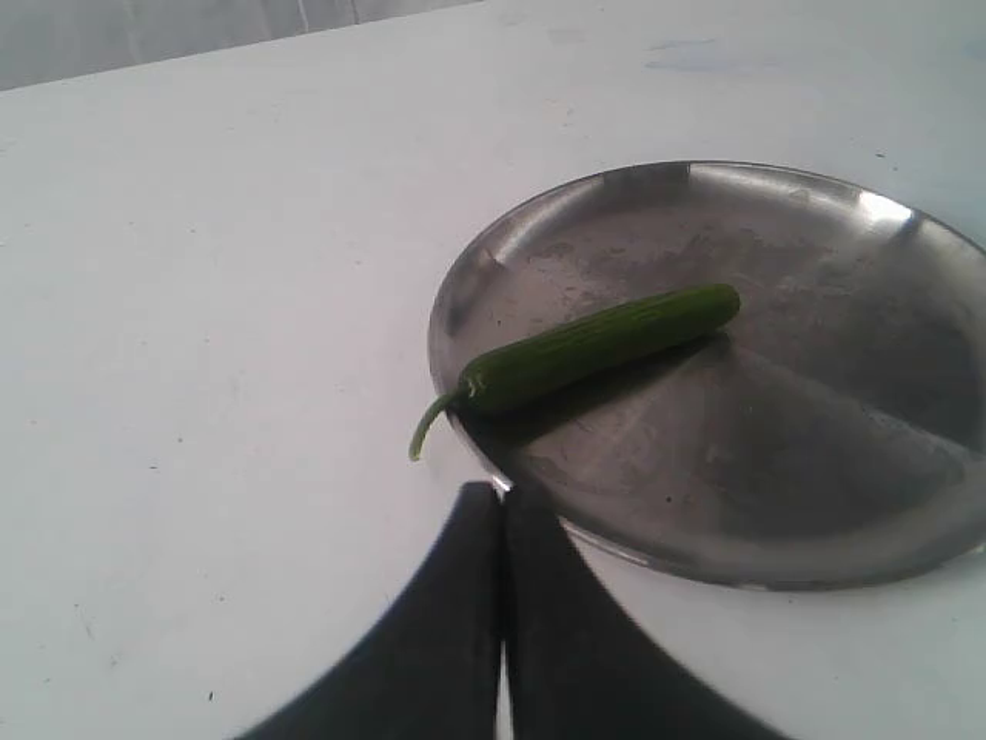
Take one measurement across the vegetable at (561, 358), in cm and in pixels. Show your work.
Real size: about 14.6 cm
Endpoints: (423, 417), (733, 287)
Size in pixels = sqrt((733 - 423)^2 + (417 - 287)^2) = 336 px
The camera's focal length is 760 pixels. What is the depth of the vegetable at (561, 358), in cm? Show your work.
Distance from the camera = focal length * real size / size in pixels = 760 * 14.6 / 336 = 33.0 cm
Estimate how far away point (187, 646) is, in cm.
24.4
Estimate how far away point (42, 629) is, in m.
0.25
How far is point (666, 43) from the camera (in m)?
0.62
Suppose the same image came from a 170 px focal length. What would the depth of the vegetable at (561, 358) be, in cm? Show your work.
Distance from the camera = focal length * real size / size in pixels = 170 * 14.6 / 336 = 7.4 cm
